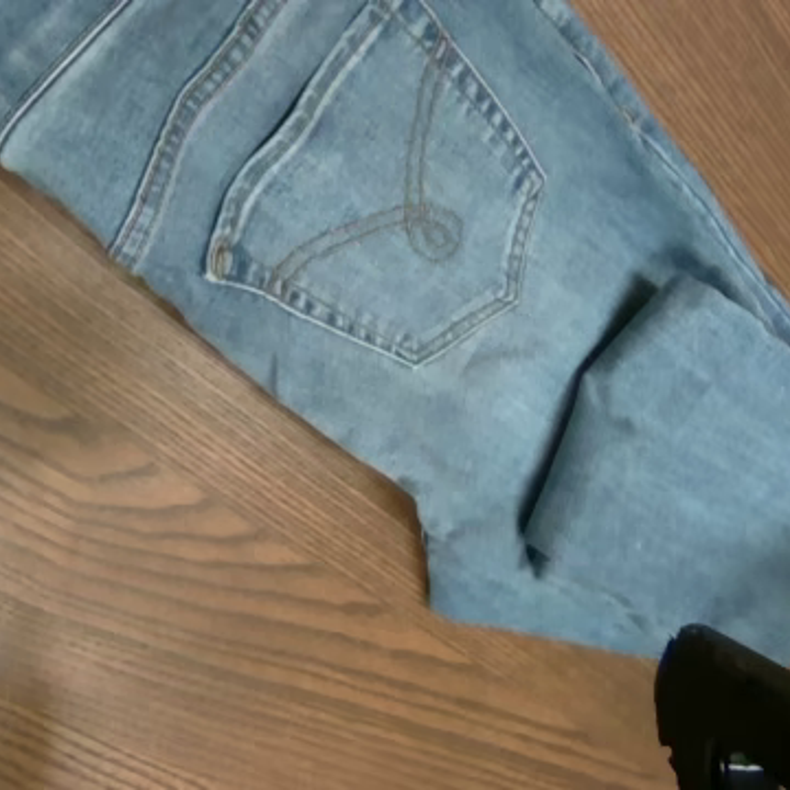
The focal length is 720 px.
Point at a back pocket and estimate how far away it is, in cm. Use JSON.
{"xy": [371, 231], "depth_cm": 32.2}
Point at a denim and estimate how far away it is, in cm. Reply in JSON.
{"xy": [380, 176], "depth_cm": 31.9}
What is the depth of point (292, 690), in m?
0.36
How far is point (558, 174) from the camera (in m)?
0.35
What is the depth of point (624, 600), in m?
0.40
